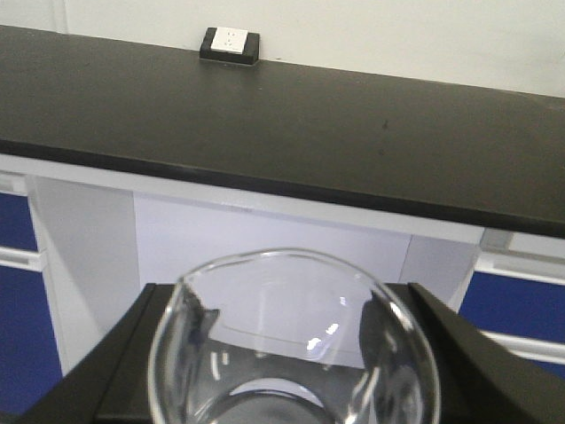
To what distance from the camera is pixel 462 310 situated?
0.684m

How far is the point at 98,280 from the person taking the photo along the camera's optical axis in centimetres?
97.3

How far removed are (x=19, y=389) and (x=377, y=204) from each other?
2.797 feet

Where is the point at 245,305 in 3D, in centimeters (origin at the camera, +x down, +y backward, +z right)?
(2.5, -11.9, -1.0)

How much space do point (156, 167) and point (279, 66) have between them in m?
0.675

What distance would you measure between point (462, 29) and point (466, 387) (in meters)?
1.238

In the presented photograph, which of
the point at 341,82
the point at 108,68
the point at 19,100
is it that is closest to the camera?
the point at 19,100

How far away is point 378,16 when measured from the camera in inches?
44.81

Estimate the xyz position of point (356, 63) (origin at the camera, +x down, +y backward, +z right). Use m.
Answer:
(-0.413, -1.208, 0.204)

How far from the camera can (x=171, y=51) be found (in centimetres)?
120.2

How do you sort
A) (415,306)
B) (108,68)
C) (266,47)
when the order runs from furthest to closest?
(266,47) → (108,68) → (415,306)

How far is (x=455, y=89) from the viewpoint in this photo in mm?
1154

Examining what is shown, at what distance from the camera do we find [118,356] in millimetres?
89

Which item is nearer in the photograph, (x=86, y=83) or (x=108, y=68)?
(x=86, y=83)

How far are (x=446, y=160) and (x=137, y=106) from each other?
0.542 metres

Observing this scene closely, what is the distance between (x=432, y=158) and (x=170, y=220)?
0.663 meters

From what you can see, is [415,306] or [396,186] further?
[396,186]

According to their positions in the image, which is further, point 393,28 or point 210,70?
point 393,28

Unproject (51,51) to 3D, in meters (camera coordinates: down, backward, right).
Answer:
(-0.395, -1.071, -0.567)

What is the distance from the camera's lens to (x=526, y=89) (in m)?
1.186

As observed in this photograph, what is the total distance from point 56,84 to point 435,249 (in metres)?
0.796

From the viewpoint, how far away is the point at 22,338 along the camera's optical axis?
2.803ft

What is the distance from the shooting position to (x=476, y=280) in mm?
658
